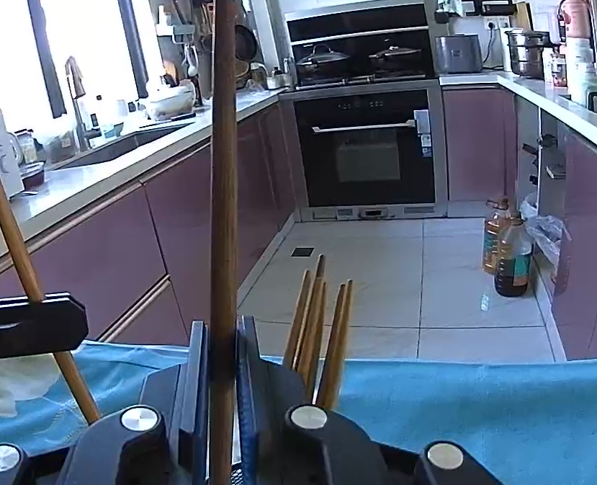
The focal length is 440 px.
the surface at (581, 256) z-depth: 1107 millimetres.
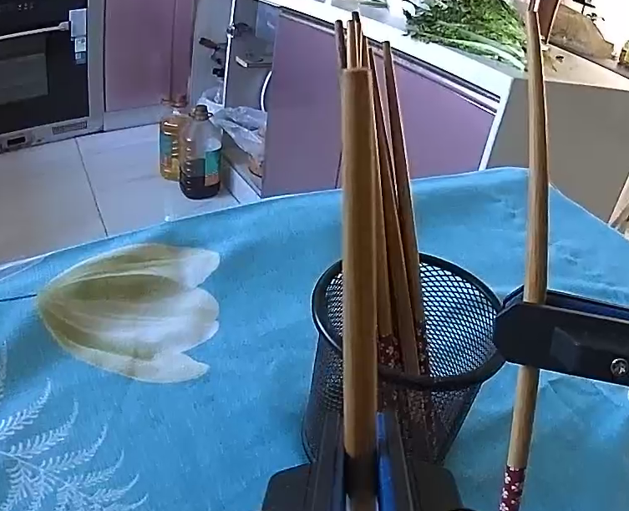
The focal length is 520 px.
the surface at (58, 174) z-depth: 1943 millimetres.
